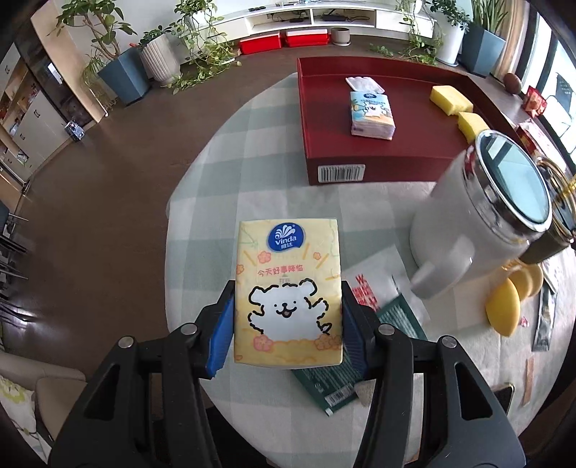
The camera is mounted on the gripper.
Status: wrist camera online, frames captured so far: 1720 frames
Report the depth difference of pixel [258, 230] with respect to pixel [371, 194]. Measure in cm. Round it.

-10 centimeters.

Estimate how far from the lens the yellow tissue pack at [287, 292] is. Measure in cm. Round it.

10 centimeters.

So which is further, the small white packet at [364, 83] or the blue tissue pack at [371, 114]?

The small white packet.

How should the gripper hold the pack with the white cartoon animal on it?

Grip it gently by its sides so the soft pack isn't crushed.

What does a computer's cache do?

It keeps recently or often used data close at hand so it can be reached faster.

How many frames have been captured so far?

1720 frames

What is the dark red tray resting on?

The table with the checked cloth

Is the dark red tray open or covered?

It is open at the top, with its contents showing.

